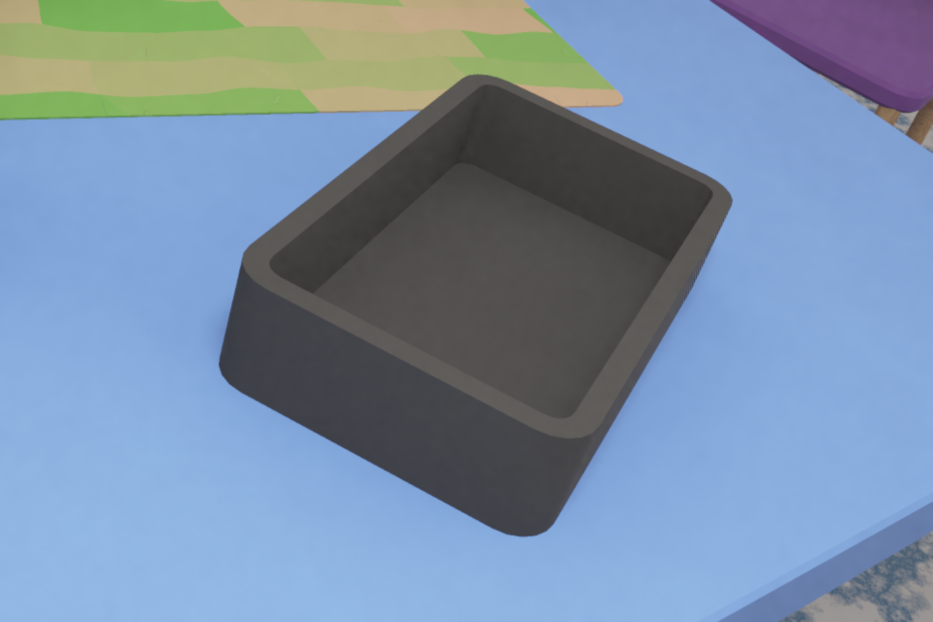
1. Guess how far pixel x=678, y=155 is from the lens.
I'd say 23 inches.
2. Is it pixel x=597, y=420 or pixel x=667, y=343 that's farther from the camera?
Pixel x=667, y=343, it's more distant.
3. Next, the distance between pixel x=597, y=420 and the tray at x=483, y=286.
roughly 4 inches
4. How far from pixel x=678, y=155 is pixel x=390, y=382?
Roughly 11 inches.
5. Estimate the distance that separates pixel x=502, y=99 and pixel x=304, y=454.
It comes to 7 inches.
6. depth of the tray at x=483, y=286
Estimated at 18 inches.
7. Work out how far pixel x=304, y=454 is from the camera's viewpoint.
It's roughly 15 inches from the lens.
